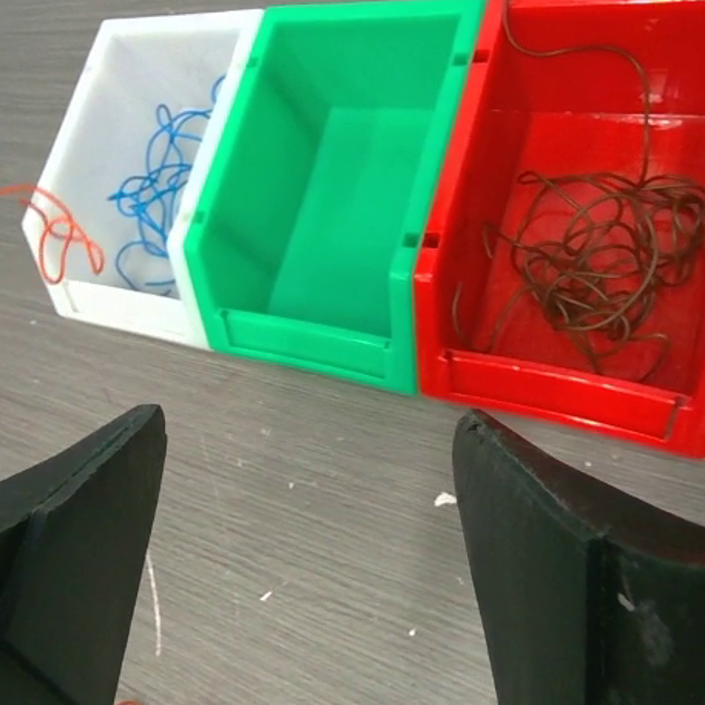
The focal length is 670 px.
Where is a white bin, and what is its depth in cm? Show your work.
Position in the image: (159, 56)
Edges: (113, 327), (163, 17)
Apparent size = sqrt((163 - 113)^2 + (327 - 17)^2) = 314 px
Physical size ≈ 18.5 cm
Depth = focal length * physical size / apparent size = 670 * 18.5 / 314 = 39.5 cm
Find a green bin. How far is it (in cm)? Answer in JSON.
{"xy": [323, 179], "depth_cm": 40.1}
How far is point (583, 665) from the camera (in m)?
0.079
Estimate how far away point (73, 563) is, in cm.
9.6
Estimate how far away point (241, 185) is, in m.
0.348
